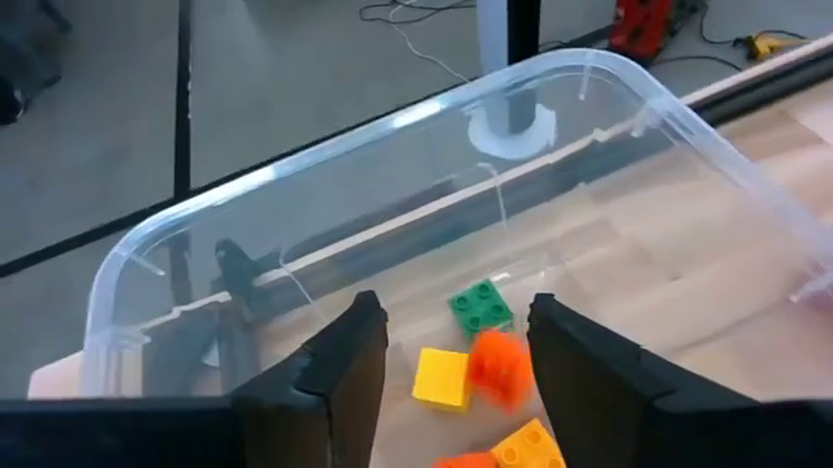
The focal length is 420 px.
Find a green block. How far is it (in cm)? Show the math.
Pixel: (478, 306)
Edge pixels: (460, 323), (502, 301)
Span in pixels = sqrt((502 - 460)^2 + (323 - 301)^2) = 47 px
True span: about 3.1 cm
Distance from the camera = focal length * true span / span in pixels = 420 * 3.1 / 47 = 27.7 cm
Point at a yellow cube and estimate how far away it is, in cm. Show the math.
Pixel: (440, 388)
Edge pixels: (438, 408), (448, 351)
Span in pixels = sqrt((448 - 438)^2 + (408 - 351)^2) = 58 px
True span: about 3.3 cm
Distance from the camera = focal length * true span / span in pixels = 420 * 3.3 / 58 = 23.9 cm
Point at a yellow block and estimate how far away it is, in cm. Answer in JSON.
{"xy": [527, 449], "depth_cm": 22.7}
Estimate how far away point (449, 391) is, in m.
0.241
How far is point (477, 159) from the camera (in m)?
0.221
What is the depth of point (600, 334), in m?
0.080
